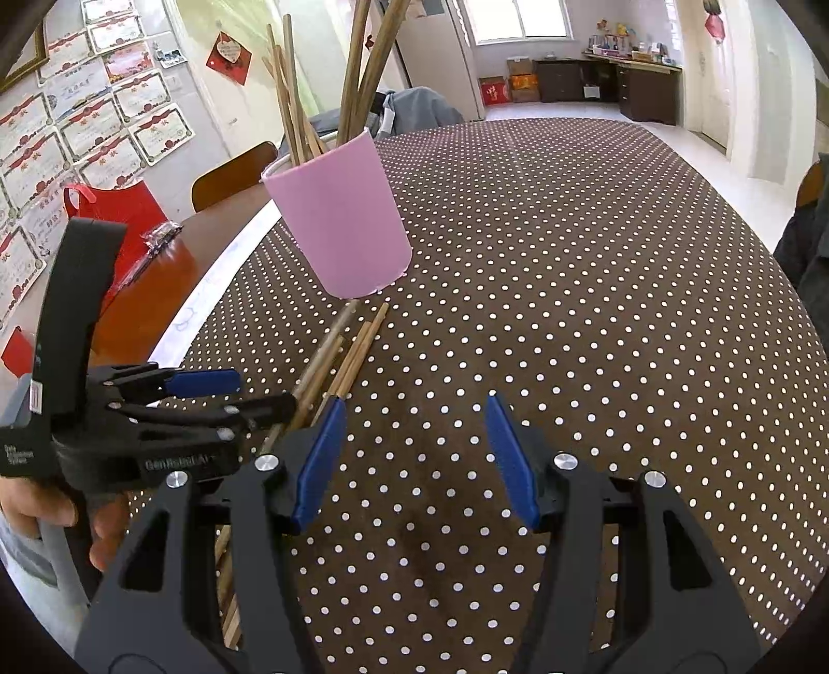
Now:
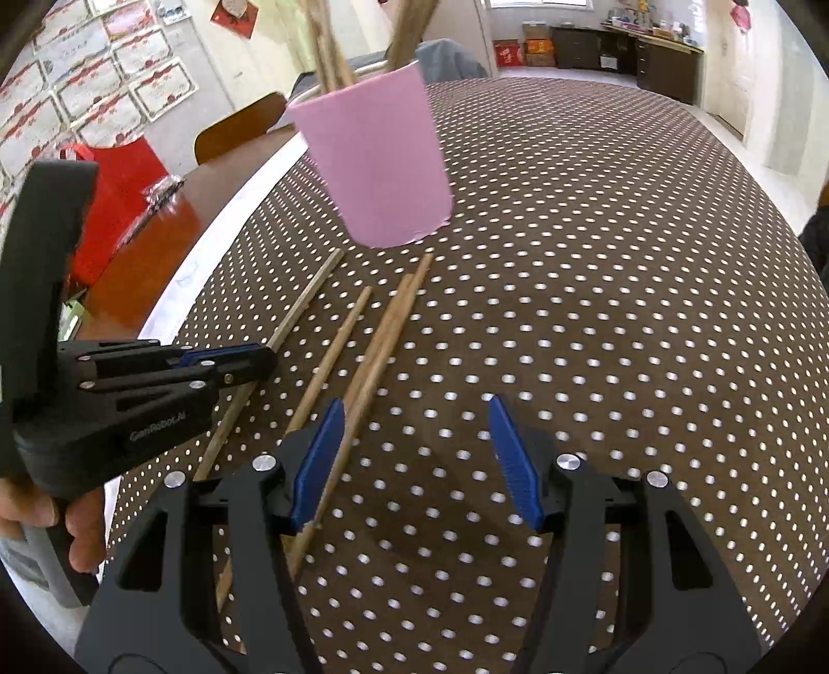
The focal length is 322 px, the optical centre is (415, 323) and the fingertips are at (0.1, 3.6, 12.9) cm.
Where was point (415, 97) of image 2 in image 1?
[370, 164]
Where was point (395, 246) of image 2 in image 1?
[359, 297]
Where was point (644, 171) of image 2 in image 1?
[607, 209]
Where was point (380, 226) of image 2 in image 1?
[344, 280]
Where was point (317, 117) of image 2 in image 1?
[286, 188]
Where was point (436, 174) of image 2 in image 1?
[394, 231]
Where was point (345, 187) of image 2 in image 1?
[315, 249]
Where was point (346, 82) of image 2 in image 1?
[312, 150]
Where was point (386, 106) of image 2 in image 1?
[344, 174]
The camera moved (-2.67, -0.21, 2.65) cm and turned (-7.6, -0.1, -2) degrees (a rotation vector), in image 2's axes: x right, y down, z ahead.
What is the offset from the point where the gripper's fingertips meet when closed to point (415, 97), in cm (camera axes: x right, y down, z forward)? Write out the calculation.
Match in image 1: (370, 164)
Lens distortion: too large to triangulate
Depth by eye ≈ 13.8 cm
Right of the camera ≈ 0.0 cm
Down from the camera ≈ -11.8 cm
From the fingertips = (right, down, depth) - fingertips = (0.0, -11.8, 13.8) - (0.1, 3.6, 12.9) = (-0.1, -15.4, 0.9) cm
Between the fingers? no
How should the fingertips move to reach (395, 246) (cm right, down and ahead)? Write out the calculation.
Match in image 1: (359, 297)
Lens distortion: small
With the camera's turn undone = (359, 297) rotated by (7.6, 0.1, 2) degrees = (360, 251)
Parallax in x = 360 - 395 = -35 px
Pixels from centre = 360 - 415 = -55 px
Depth = (focal length × move right - pixels from centre × move ahead) / parallax = (322 × (-2.67) - (-55) × 2.65) / (-35) = (-859.74 - (-145.75)) / (-35) = -713.99 / (-35) = 20.4 cm
Right of the camera = (x - centre x) × depth / focal length = (395 - 415) × 20.4 / 322 = -1.3 cm
Down from the camera = (y - centre y) × depth / focal length = (246 - 323) × 20.4 / 322 = -4.9 cm
From the fingertips = (right, down, depth) - fingertips = (-1.3, -4.9, 20.4) - (0.1, 3.6, 12.9) = (-1.4, -8.5, 7.5) cm
Between the fingers? no
